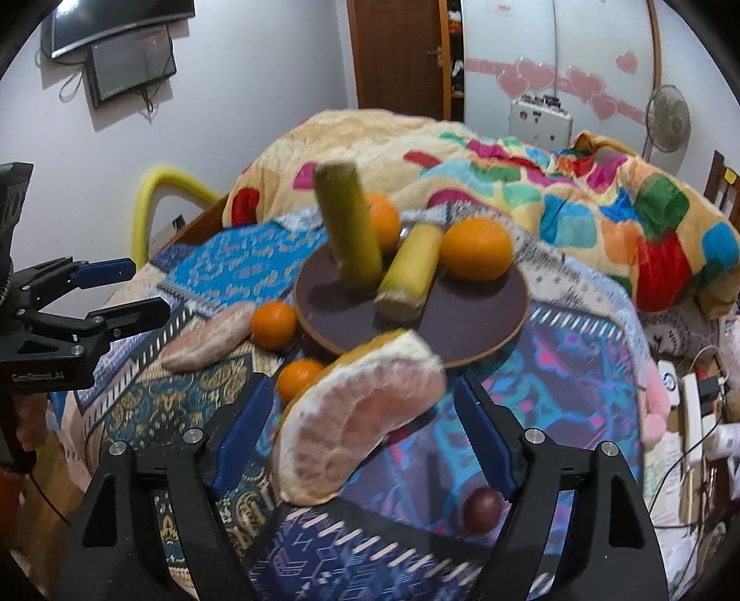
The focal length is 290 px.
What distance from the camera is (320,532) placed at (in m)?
0.116

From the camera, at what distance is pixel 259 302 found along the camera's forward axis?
25.7 cm

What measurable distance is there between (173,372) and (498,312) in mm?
272

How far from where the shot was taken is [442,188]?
1.345 ft

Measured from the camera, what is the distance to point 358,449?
0.451 feet

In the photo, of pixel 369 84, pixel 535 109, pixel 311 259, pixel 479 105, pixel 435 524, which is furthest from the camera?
pixel 369 84

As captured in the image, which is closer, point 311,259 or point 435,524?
point 435,524

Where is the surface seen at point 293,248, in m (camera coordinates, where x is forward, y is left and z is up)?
(0.311, 0.076, 0.065)

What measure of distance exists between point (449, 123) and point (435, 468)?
3.242ft

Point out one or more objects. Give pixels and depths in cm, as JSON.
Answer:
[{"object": "dark round plate", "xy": [509, 324], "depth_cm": 18.5}, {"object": "big pomelo wedge", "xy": [361, 412], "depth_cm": 13.9}, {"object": "dark round fruit", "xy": [484, 509], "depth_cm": 10.8}, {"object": "peeled pomelo segment", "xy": [208, 335], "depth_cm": 20.3}]

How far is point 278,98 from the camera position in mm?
1459

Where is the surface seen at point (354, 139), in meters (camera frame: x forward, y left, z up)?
(0.638, 0.017, 0.424)

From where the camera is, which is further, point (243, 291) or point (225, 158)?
point (225, 158)

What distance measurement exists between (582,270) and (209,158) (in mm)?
1559

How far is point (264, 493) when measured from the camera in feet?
0.438

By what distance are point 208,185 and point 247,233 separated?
3.965 feet

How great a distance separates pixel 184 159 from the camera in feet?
3.383

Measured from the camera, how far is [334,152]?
59.4 centimetres
